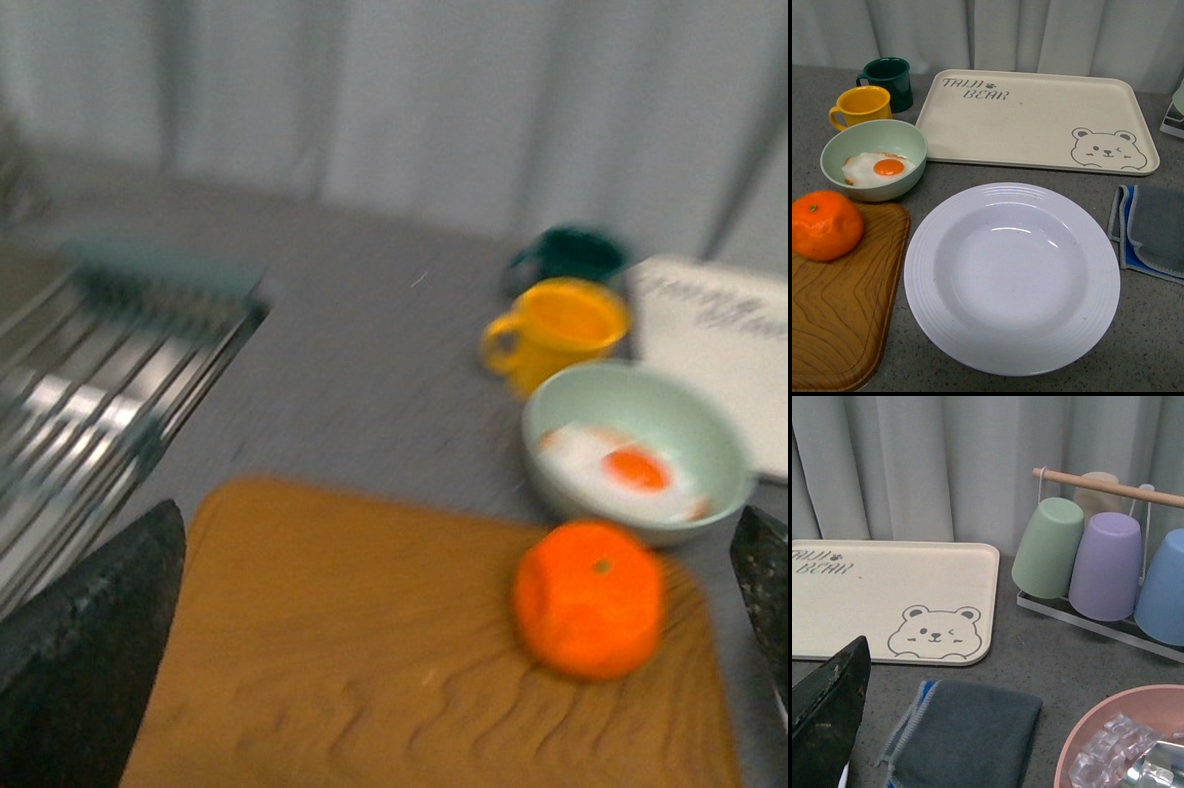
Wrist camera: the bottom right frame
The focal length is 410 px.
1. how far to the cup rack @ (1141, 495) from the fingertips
0.437 metres
